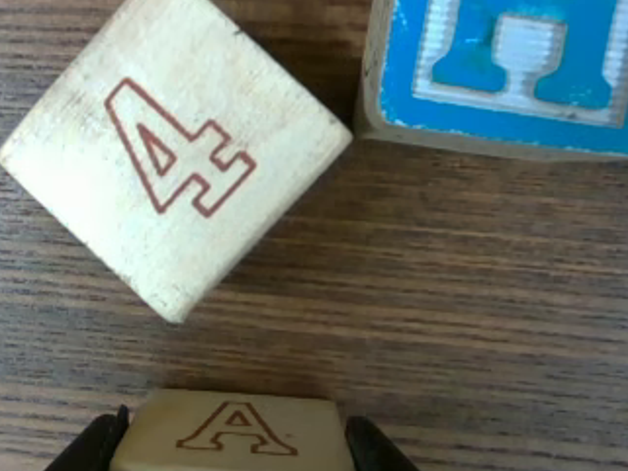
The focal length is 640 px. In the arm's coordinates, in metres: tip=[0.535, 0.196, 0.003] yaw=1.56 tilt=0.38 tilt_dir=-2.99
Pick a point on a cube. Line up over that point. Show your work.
Cube: at (169, 147)
Where the gripper would land: (233, 445)
Offset right in the picture ~ -0.005 m
Offset up in the picture ~ 0.044 m
Picture right, in the arm's axes = (cos(yaw), sin(yaw)) = (cos(1.56), sin(1.56)) = (0.011, 1.000)
Picture up, in the arm's axes = (-sin(yaw), cos(yaw)) = (-1.000, 0.011)
Move = offset right * picture right + offset up * picture up = -0.005 * (0.011, 1.000) + 0.044 * (-1.000, 0.011) = (-0.044, -0.005) m
Target = tip + move = (0.535, 0.196) + (-0.044, -0.005) = (0.491, 0.191) m
Length of the move = sqrt((-0.044)**2 + (-0.005)**2) = 0.044 m
Already lined up (within 0.02 m)? 0.044 >= 0.02, so no
